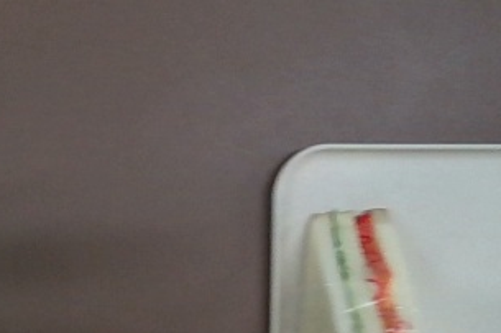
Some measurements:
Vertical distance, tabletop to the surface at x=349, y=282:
0.043 m
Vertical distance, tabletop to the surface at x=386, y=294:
0.049 m
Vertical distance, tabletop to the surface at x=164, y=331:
0.000 m
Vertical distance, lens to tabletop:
0.412 m
